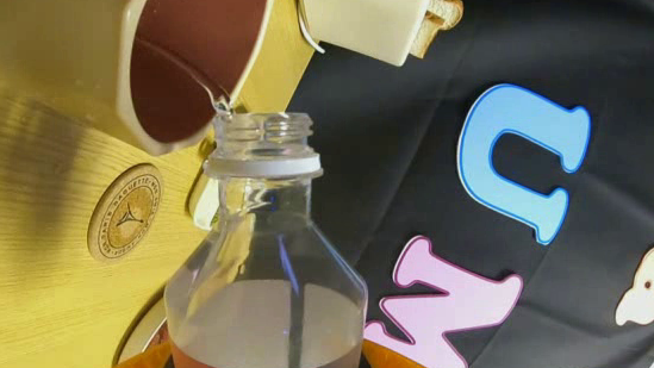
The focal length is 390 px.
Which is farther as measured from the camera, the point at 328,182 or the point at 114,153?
the point at 328,182

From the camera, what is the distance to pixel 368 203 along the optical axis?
73.6 centimetres

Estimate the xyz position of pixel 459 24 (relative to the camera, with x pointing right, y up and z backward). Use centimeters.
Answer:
(29.7, 39.0, -74.7)

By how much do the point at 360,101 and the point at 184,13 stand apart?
25.36 inches

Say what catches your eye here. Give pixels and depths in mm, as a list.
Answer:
- cream octagonal cup (74, 33): 64 mm

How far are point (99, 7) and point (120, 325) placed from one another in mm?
351

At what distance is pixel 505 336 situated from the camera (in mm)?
723

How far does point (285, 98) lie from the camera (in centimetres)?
64.3

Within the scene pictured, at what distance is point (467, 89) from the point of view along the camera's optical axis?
29.29 inches

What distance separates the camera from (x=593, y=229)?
0.730 m

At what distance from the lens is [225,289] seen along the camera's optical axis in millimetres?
94

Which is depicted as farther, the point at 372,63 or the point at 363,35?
the point at 372,63

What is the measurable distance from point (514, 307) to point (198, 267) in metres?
0.811

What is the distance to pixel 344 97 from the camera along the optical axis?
0.746m

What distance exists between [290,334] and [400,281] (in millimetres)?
678

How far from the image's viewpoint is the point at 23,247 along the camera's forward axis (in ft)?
0.530

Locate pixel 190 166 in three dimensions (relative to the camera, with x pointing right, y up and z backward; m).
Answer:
(-0.124, 0.019, -0.340)

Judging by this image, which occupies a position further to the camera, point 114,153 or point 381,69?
point 381,69
